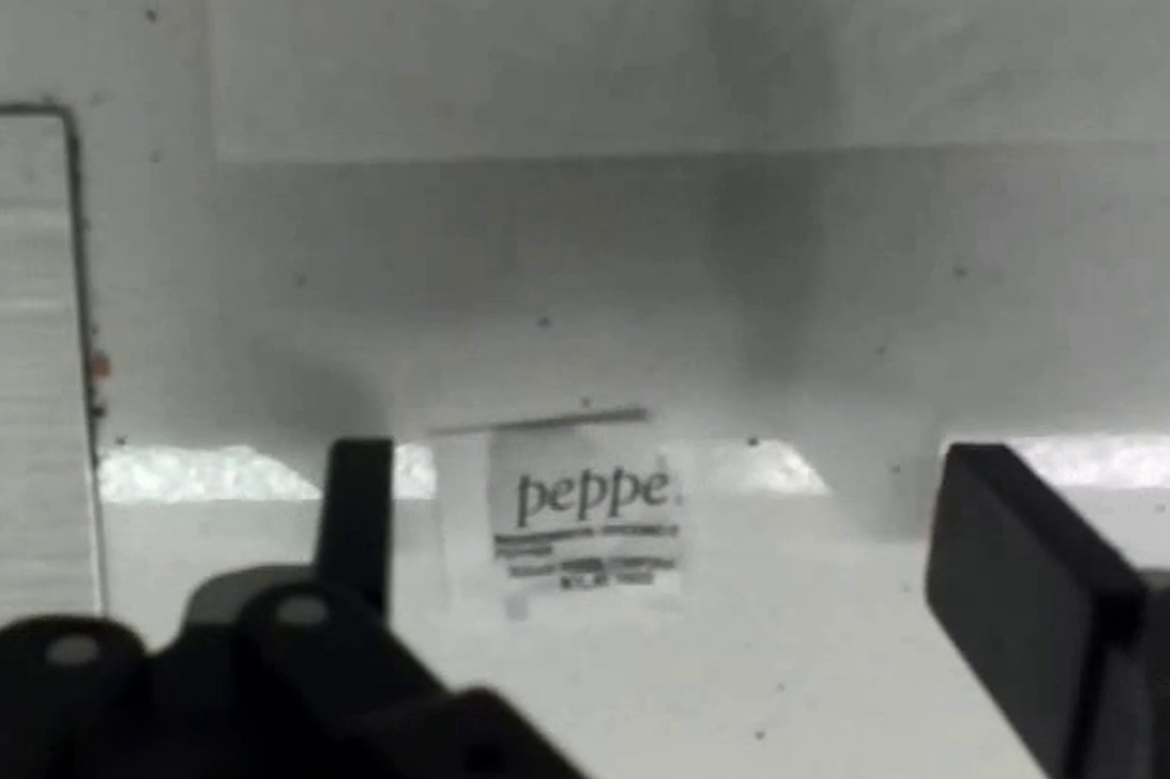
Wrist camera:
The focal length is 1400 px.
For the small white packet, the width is 1.2 inches.
